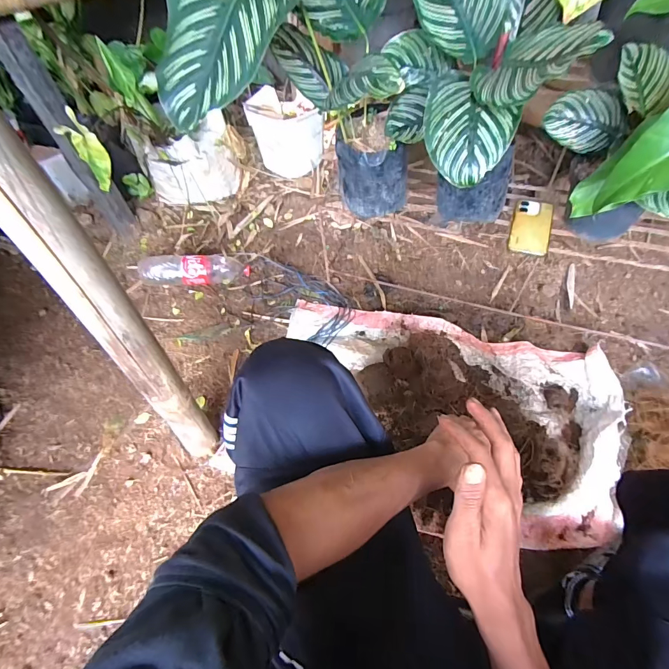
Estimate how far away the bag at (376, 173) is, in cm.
78.7
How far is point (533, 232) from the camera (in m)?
0.792
